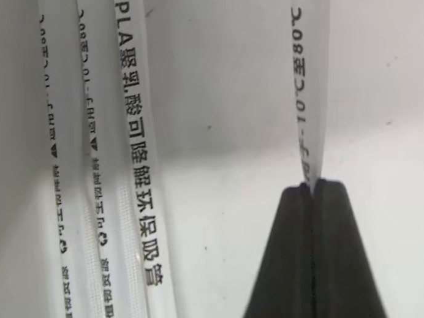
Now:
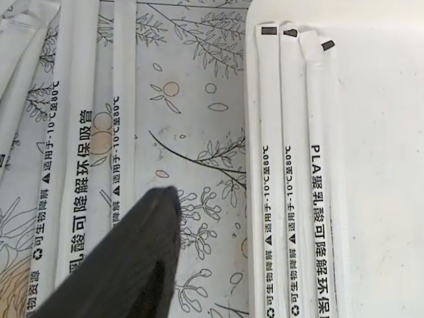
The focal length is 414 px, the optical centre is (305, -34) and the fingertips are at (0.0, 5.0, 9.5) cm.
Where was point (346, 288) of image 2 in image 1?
[188, 200]
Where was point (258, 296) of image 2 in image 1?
[44, 225]
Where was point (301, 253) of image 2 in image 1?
[108, 161]
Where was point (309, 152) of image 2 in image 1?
[113, 15]
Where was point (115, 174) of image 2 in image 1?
out of view
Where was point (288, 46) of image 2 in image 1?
out of view
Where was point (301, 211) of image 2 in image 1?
[104, 104]
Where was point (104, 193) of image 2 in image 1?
out of view
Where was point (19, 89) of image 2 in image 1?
out of view
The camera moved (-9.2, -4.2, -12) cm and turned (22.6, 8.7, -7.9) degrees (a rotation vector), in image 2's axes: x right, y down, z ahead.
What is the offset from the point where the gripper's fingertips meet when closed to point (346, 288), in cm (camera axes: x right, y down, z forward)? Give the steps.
Match in image 1: (188, 200)
Lens distortion: small
Corrected for the turn = (188, 200) rotated by (-22.6, -8.7, 7.9) degrees = (-16, 497)
Shift in x = -16 − 346 = -362 px
Pixels from centre = -16 − 305 = -321 px
Depth = (focal length × move right − pixels from centre × move ahead) / shift = (414 × (-9.2) − (-321) × (-12)) / (-362) = (-3808.8 − 3852) / (-362) = -7660.8 / (-362) = 21.2 cm
Right of the camera ≈ 2.1 cm
Down from the camera ≈ 15.4 cm
Offset = (right, down, depth) − fingertips = (2.1, 15.4, 21.2) − (0.0, 5.0, 9.5) = (2.1, 10.4, 11.7) cm
Is that point where the fingertips would close? no
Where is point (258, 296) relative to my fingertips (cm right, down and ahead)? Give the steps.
Match in image 1: (44, 225)
Lens distortion: small
Corrected for the turn = (44, 225) rotated by (-22.6, -8.7, 7.9) degrees = (-294, 555)
Shift in x = -294 − 258 = -552 px
Pixels from centre = -294 − 305 = -599 px
Depth = (focal length × move right − pixels from centre × move ahead) / shift = (414 × (-9.2) − (-599) × (-12)) / (-552) = (-3808.8 − 7188) / (-552) = -10996.8 / (-552) = 19.9 cm
Right of the camera ≈ -2.3 cm
Down from the camera ≈ 14.8 cm
Offset = (right, down, depth) − fingertips = (-2.3, 14.8, 19.9) − (0.0, 5.0, 9.5) = (-2.3, 9.8, 10.4) cm
Is that point where the fingertips would close? no
